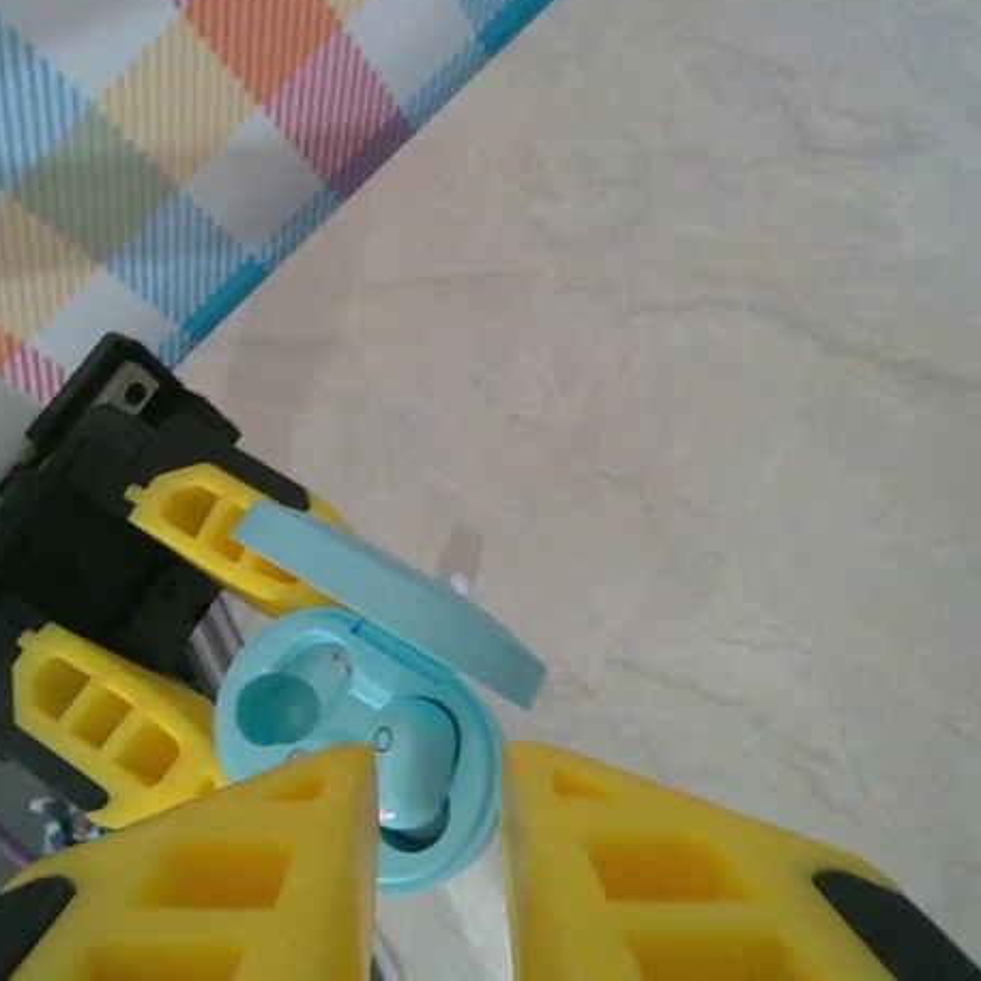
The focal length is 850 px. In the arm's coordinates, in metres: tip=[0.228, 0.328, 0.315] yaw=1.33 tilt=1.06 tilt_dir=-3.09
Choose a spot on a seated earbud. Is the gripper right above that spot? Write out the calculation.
Seated earbud: pixel (419, 750)
Where the gripper would land: (788, 910)
Error right in the picture ≈ -0.023 m
Error up in the picture ≈ 0.014 m
Picture right, in the arm's axes = (cos(yaw), sin(yaw)) = (cos(1.33), sin(1.33)) = (0.238, 0.971)
Picture up, in the arm's axes = (-sin(yaw), cos(yaw)) = (-0.971, 0.238)
Move = error right × picture right + error up × picture up = -0.023 × (0.238, 0.971) + 0.014 × (-0.971, 0.238) = (-0.019, -0.019) m
Target = tip + move = (0.228, 0.328) + (-0.019, -0.019) = (0.209, 0.309) m
Length of the move = √((-0.019)² + (-0.019)²) = 0.027 m
Lined up (within 0.02 m)? 0.027 ≥ 0.02, so no
